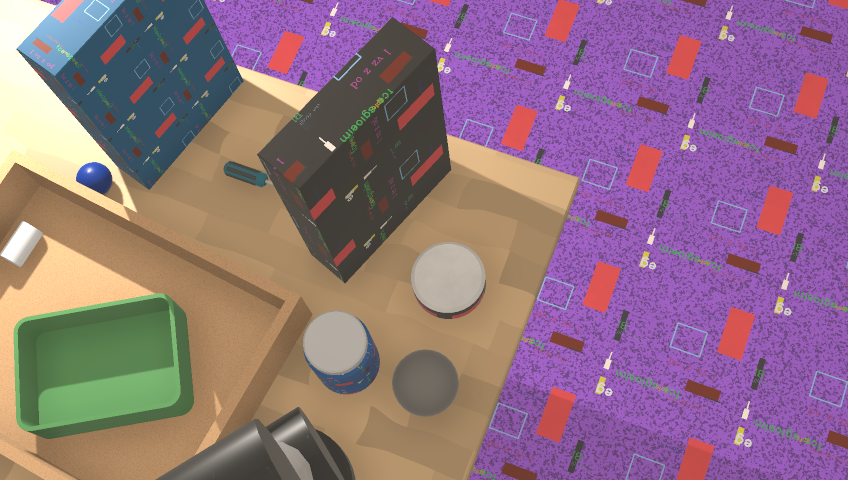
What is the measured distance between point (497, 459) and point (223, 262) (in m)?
0.923

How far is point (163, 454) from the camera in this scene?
122.7 cm

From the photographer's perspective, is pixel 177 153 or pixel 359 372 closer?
pixel 359 372

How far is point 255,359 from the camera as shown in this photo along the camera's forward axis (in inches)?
46.49

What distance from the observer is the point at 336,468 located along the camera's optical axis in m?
1.126

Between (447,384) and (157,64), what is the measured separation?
1.552ft

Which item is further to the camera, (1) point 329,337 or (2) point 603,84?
(2) point 603,84

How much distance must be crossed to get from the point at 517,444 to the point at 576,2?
93.4 centimetres

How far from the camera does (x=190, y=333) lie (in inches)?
50.08

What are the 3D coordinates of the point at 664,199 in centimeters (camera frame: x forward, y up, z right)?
(212.7, 7.9, 47.0)

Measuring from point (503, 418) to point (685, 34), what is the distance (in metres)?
0.881

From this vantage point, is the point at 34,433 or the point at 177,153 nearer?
the point at 34,433

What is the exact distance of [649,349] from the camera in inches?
79.96

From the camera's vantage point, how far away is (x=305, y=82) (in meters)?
2.274

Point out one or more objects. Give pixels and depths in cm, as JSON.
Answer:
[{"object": "bin", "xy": [102, 366], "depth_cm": 126.4}, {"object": "box", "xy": [363, 150], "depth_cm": 106.4}]

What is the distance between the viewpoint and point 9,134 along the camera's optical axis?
1382mm

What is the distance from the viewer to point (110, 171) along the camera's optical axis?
1.353 meters

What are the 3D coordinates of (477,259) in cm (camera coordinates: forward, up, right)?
(124.2, -2.2, 6.1)
